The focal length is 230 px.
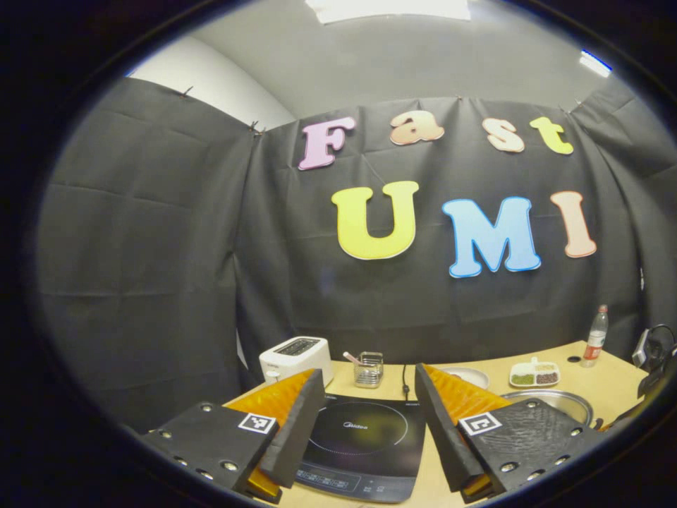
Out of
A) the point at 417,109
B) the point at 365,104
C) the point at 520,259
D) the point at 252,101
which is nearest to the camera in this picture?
the point at 520,259

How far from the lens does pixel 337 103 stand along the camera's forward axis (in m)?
2.108

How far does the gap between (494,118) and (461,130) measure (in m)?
0.248

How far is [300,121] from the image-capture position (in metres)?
1.147

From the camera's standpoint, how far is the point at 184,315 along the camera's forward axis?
70.5 centimetres

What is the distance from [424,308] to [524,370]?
45.5cm

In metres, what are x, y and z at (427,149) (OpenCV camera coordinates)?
(0.368, -0.516, 0.820)

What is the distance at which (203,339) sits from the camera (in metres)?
0.738

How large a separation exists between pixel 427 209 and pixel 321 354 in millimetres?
690

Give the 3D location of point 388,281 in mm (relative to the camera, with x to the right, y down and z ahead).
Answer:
(182, 114, 810)

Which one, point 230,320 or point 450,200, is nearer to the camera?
point 450,200

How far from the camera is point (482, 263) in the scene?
0.695m

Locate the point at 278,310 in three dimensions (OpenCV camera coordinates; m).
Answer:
(-0.272, 0.281, 0.946)

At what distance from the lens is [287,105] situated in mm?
2134

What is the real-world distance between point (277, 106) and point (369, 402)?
2900mm

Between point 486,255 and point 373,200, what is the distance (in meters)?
0.504

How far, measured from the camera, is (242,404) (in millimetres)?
89

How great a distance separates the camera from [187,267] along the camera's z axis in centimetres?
77.8

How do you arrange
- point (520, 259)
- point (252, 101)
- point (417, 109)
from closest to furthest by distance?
point (520, 259), point (417, 109), point (252, 101)

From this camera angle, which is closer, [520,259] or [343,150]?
[520,259]

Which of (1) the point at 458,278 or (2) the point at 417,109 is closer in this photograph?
(1) the point at 458,278

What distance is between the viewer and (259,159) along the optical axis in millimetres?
1117

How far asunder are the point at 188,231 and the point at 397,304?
0.920 meters
